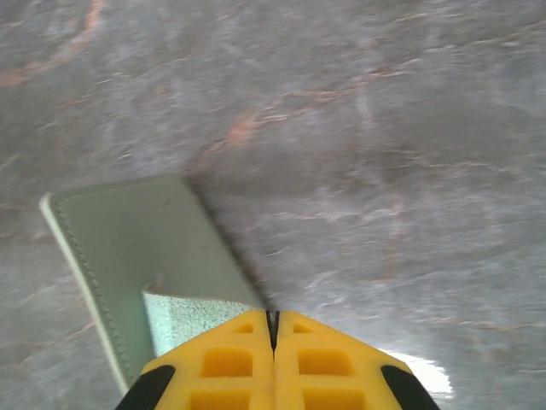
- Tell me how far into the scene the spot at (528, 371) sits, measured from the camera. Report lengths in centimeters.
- 14.3 cm
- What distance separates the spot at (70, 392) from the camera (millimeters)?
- 226 mm
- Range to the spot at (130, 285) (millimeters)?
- 115 mm
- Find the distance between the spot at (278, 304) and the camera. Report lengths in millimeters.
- 174 mm
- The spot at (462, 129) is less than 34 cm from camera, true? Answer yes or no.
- yes
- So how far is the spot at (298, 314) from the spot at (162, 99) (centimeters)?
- 14.5 cm
